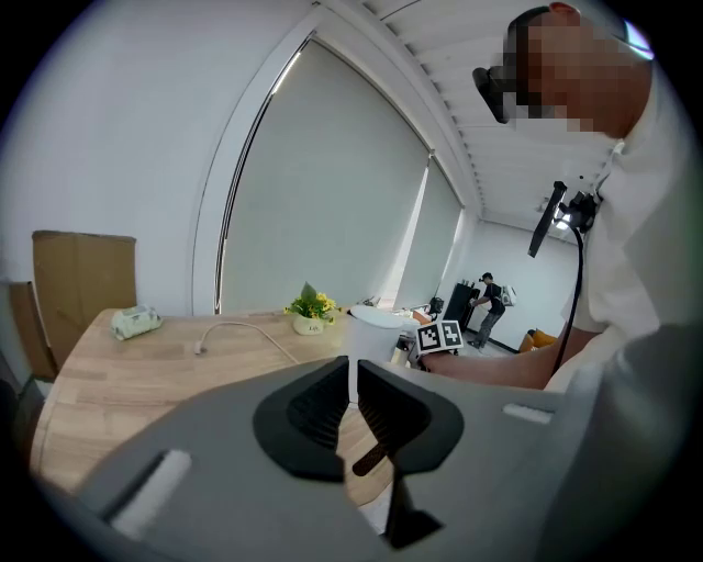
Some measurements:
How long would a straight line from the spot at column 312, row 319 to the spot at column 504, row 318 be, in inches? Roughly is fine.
Straight line: 170 in.
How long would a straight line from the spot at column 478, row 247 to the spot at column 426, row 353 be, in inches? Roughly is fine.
Straight line: 170 in.
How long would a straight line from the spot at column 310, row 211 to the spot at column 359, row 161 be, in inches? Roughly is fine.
Straight line: 23 in.
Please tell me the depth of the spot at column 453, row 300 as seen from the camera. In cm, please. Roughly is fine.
It's 342 cm away.
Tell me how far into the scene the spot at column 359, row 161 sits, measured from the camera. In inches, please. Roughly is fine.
The spot at column 359, row 161 sits about 44 in away.
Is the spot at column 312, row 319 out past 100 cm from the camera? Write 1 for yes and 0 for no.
0
